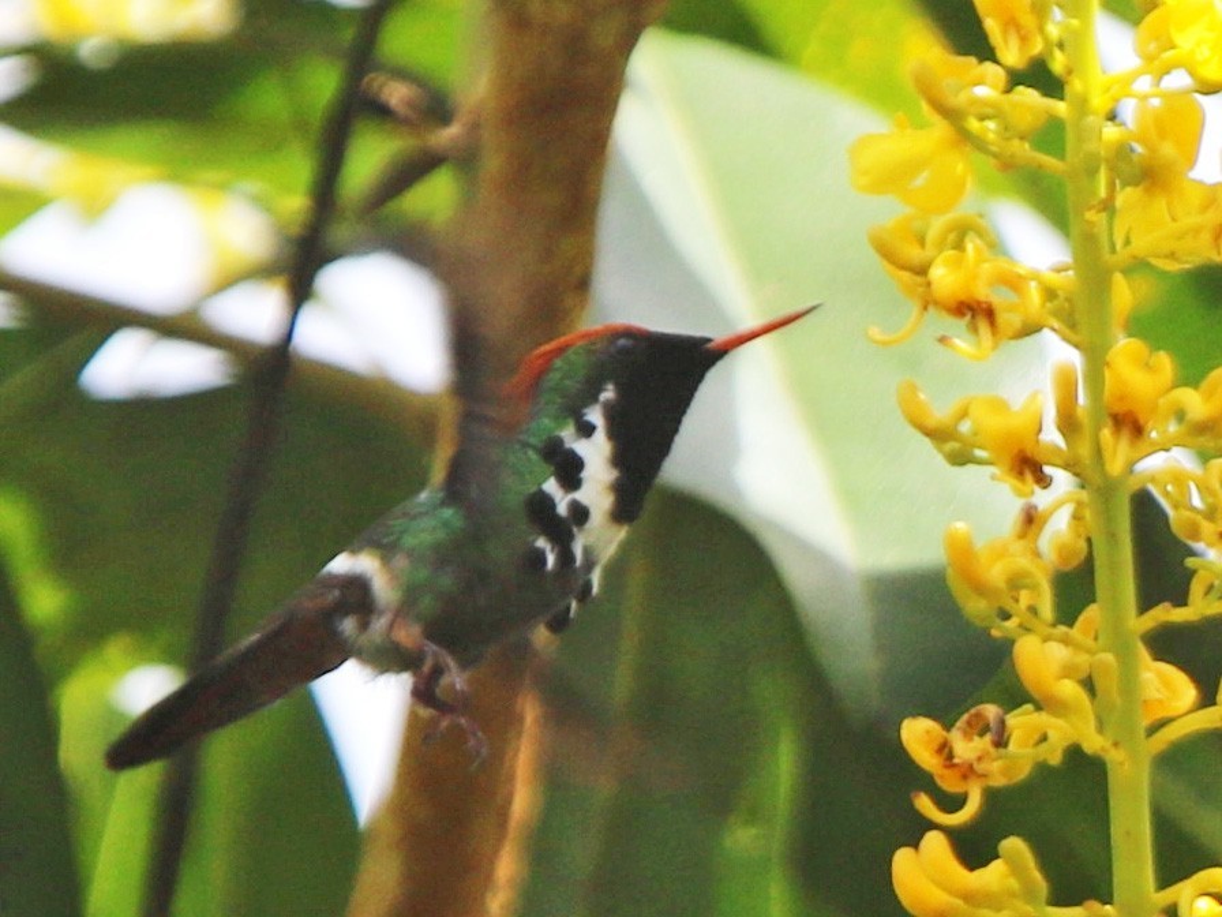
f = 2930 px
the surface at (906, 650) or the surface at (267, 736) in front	surface at (906, 650)
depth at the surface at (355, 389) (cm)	31.6
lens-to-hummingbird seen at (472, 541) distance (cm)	27.0
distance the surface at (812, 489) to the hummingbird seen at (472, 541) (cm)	4.1
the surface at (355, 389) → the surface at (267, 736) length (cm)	6.2
